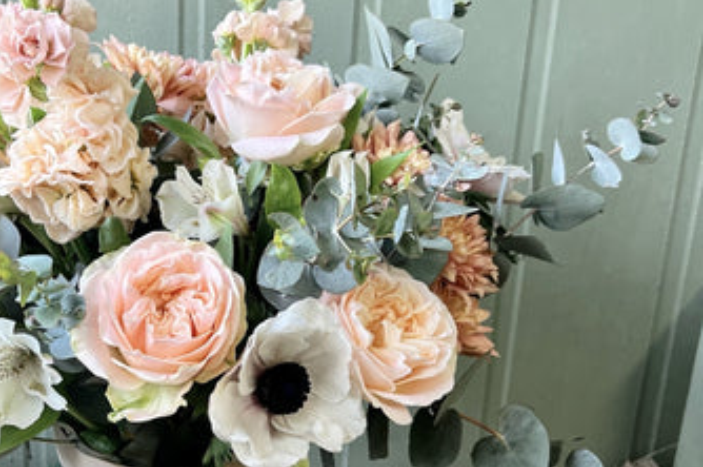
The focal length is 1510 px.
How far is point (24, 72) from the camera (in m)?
0.69
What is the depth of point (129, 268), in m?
0.69
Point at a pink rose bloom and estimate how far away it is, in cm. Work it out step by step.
Pixel: (158, 322)
Edges: (112, 417), (201, 242)
Size in the image = √((201 − 112)² + (417 − 242)²) = 196 px
Physical size ≈ 8.9 cm
Distance from the camera = focal length × physical size ÷ size in the image = 1510 × 8.9 ÷ 196 = 68.6 cm
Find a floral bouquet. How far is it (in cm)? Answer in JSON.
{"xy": [190, 299], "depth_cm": 68.9}
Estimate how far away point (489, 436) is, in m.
0.81
